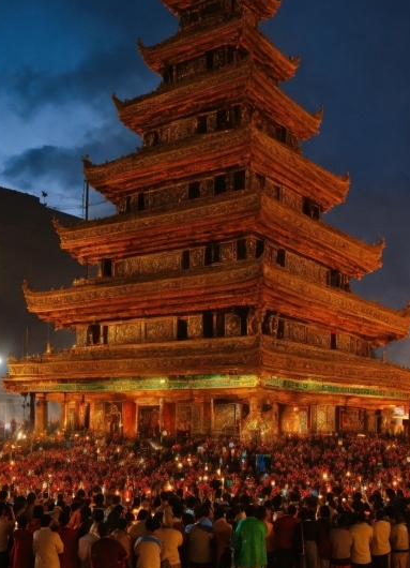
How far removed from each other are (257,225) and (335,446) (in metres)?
10.0

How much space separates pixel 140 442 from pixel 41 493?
8.16 meters

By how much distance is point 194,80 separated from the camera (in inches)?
1257

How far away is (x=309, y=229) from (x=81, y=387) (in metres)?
13.3

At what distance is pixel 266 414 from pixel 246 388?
1325mm

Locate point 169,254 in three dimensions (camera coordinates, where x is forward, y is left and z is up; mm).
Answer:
(31381, 1742, 1433)

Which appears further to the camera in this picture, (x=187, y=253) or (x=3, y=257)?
(x=3, y=257)

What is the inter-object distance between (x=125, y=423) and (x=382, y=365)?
44.7ft

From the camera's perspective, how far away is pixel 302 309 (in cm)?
3023

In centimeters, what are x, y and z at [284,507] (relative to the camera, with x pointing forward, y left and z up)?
(1273, -160, -452)

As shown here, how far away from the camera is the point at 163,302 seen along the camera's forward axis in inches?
1172

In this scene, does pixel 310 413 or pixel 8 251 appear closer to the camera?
pixel 310 413

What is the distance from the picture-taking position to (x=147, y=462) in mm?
20363

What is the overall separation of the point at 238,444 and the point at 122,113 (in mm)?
20182

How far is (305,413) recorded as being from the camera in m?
30.0

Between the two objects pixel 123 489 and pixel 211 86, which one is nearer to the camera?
pixel 123 489

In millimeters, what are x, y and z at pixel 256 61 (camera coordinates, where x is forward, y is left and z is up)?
(34524, -2716, 11771)

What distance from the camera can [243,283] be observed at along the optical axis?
2644 centimetres

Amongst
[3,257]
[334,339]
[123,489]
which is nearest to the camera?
[123,489]

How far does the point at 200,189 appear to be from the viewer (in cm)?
3138

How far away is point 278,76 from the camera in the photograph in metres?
37.0

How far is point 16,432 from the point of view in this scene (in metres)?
31.4

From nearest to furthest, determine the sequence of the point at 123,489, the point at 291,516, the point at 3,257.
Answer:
the point at 291,516 → the point at 123,489 → the point at 3,257
